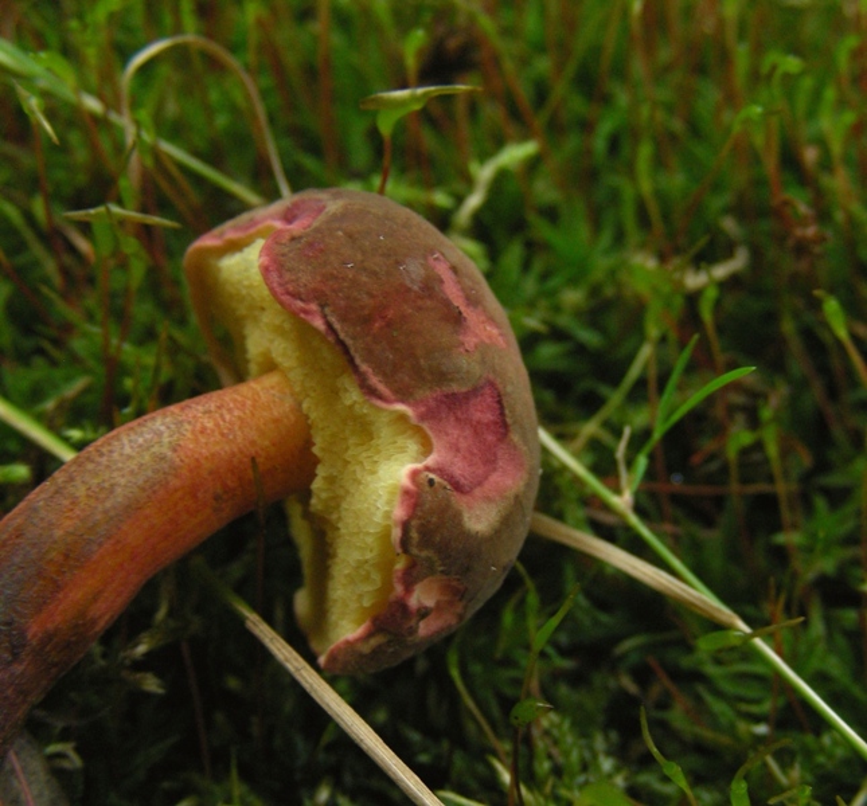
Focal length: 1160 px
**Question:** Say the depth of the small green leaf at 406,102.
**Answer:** approximately 4.2 inches

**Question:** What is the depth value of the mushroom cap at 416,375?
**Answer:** approximately 3.8 inches

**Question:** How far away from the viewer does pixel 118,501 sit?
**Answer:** approximately 3.9 inches

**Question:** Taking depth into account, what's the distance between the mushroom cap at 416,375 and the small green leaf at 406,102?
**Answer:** approximately 1.1 inches

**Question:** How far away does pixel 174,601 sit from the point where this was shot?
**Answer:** approximately 4.5 inches

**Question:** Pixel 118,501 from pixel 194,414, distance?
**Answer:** approximately 0.4 inches

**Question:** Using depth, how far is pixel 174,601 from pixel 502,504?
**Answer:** approximately 1.5 inches

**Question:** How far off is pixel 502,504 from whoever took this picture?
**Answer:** approximately 3.9 inches

